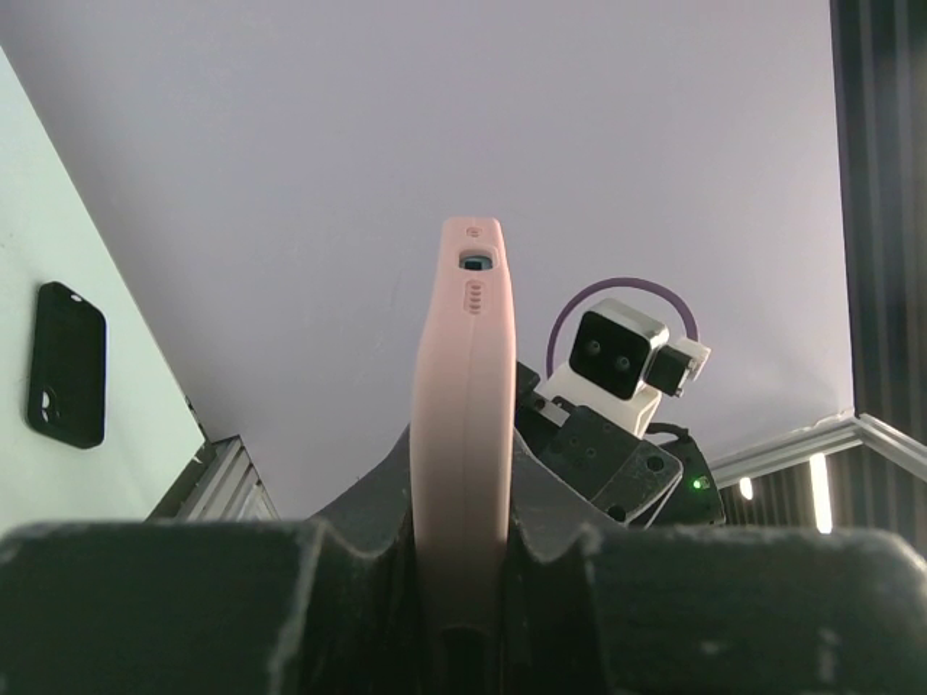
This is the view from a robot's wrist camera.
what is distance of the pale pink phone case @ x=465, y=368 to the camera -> 7.6 cm.
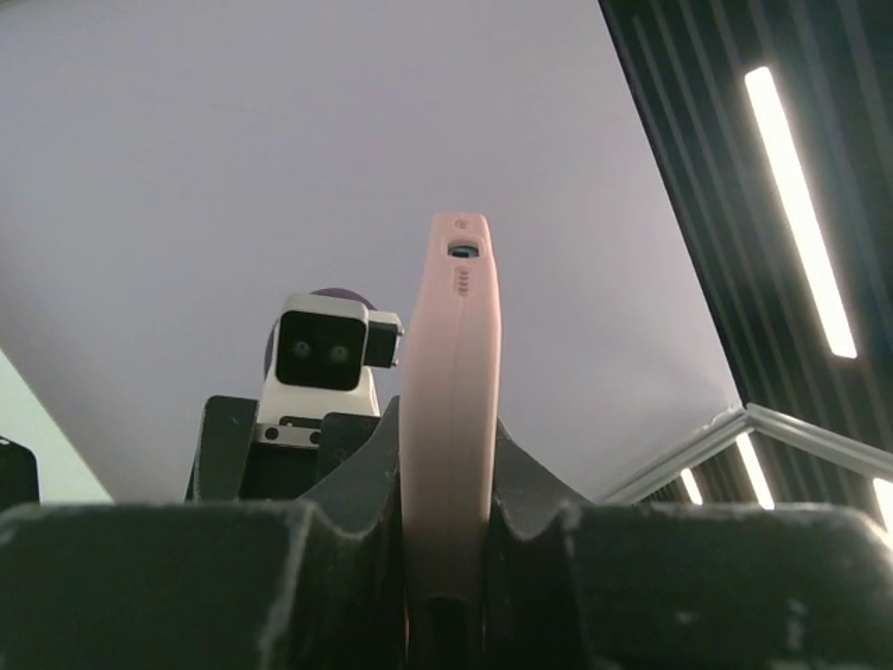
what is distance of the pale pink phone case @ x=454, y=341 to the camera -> 7.7 cm.
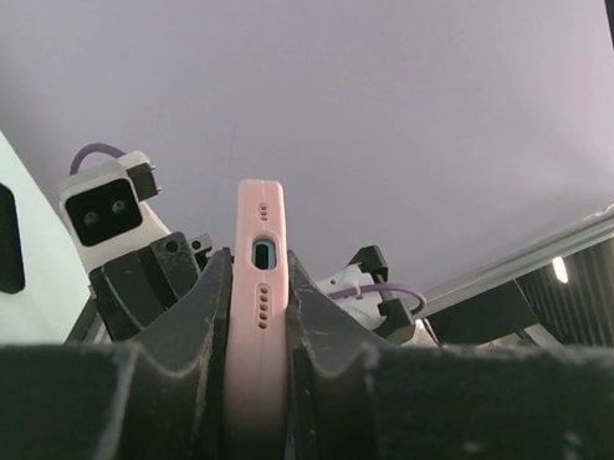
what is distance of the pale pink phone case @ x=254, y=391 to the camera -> 8.5 cm.
